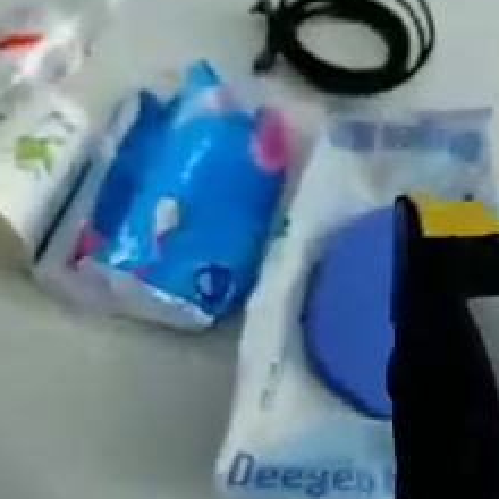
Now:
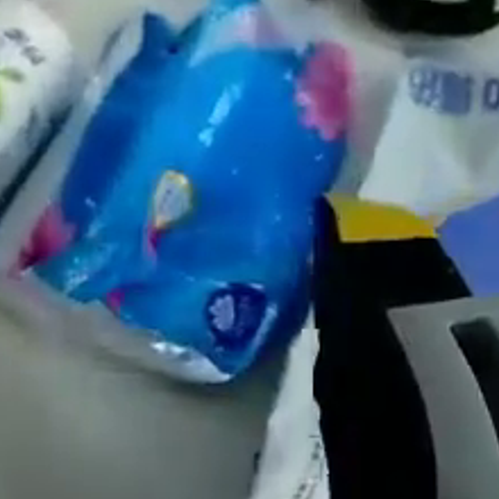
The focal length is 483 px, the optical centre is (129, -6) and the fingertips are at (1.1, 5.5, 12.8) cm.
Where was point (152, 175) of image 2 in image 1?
[153, 201]
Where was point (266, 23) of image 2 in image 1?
[227, 97]
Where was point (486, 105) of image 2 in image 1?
[385, 144]
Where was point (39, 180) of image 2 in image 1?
[74, 209]
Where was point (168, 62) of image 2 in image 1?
[159, 126]
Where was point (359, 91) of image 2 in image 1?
[294, 140]
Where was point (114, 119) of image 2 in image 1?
[125, 165]
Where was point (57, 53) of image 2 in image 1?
[83, 124]
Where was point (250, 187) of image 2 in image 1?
[219, 205]
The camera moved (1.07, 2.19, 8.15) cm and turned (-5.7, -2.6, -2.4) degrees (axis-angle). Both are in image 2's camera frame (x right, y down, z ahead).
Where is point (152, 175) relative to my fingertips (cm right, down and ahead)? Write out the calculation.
Same point in image 1: (153, 201)
Lens distortion: too large to triangulate
Depth ≈ 12.5 cm
Right of the camera ≈ 0.6 cm
Down from the camera ≈ 4.9 cm
From the fingertips = (right, down, depth) − fingertips = (0.6, 4.9, 12.5) − (1.1, 5.5, 12.8) = (-0.5, -0.6, -0.3) cm
Would closing now pinch that exact spot? yes
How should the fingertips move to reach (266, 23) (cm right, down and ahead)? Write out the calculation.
Same point in image 1: (227, 97)
Lens distortion: too large to triangulate
Depth ≈ 17.3 cm
Right of the camera ≈ 5.1 cm
Down from the camera ≈ 1.1 cm
From the fingertips = (right, down, depth) − fingertips = (5.1, 1.1, 17.3) − (1.1, 5.5, 12.8) = (4.0, -4.4, 4.5) cm
Would closing now pinch that exact spot? no
